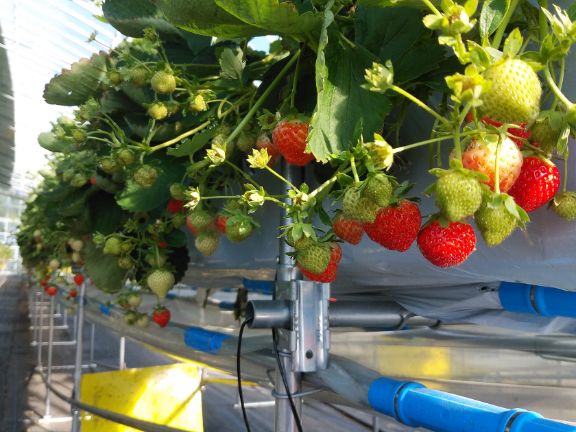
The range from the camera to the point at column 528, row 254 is 411 millimetres.
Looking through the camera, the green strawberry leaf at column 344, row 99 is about 368 millimetres away.
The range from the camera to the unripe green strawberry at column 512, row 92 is 267 millimetres.
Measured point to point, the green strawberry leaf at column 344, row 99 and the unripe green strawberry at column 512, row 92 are 120 millimetres apart.
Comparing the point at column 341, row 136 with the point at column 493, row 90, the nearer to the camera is the point at column 493, row 90.
